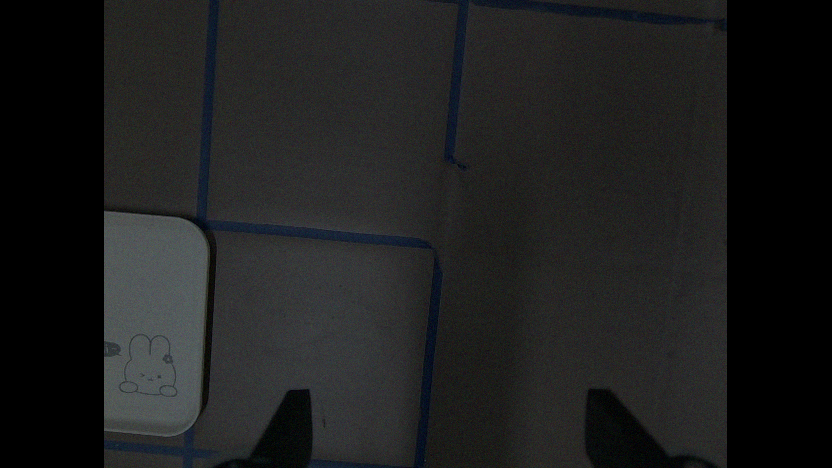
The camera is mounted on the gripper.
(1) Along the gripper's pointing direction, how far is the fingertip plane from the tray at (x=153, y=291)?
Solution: 29.1 cm
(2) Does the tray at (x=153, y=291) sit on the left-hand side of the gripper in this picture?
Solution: Yep
